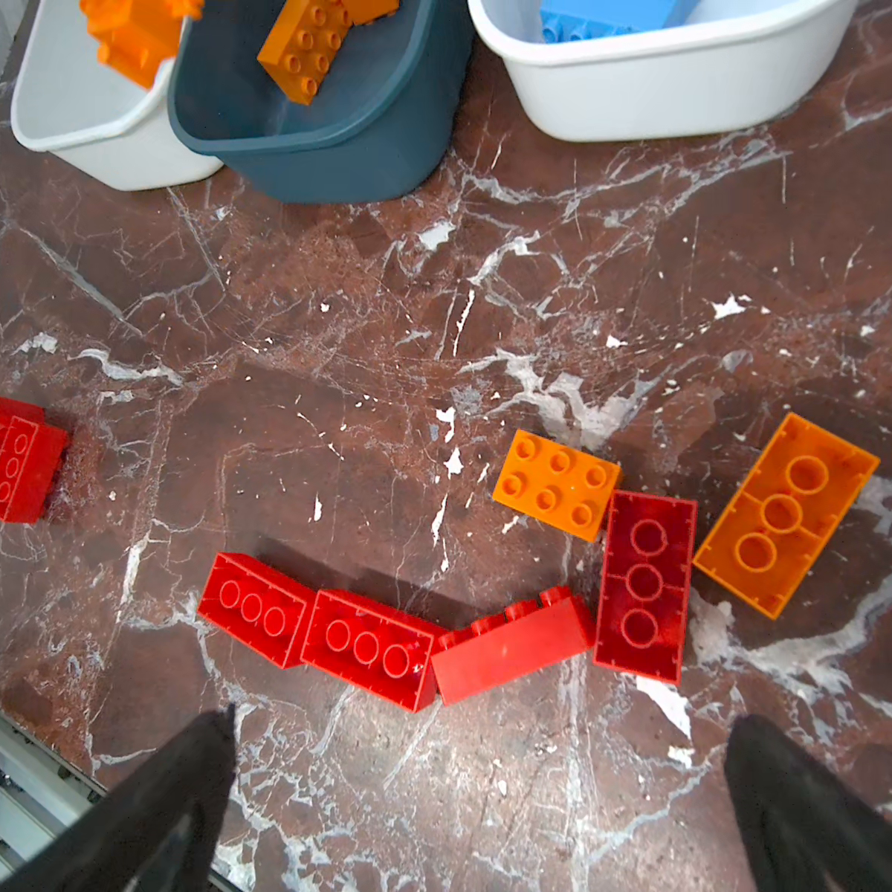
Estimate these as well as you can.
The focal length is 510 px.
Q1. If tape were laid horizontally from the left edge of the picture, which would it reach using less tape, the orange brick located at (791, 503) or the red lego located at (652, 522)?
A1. the red lego

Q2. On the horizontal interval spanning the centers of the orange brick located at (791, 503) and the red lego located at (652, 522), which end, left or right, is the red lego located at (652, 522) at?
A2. left

